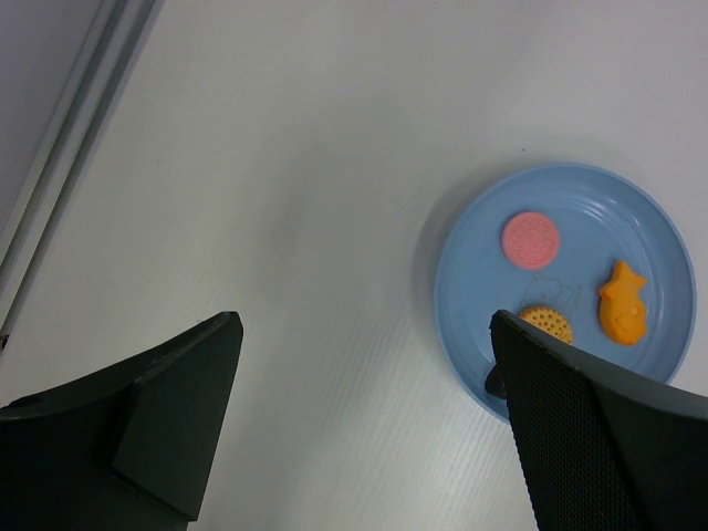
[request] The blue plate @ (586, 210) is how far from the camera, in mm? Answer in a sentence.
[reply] From the lens, the blue plate @ (586, 210) is about 336 mm away.
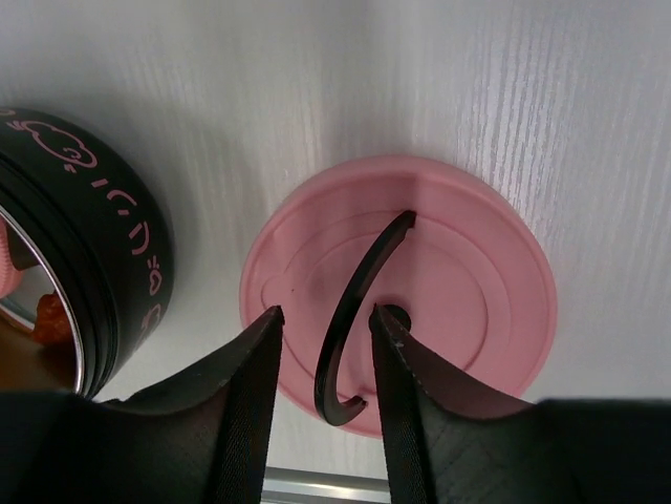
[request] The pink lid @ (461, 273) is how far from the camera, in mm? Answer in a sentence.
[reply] From the lens, the pink lid @ (461, 273) is about 149 mm away.
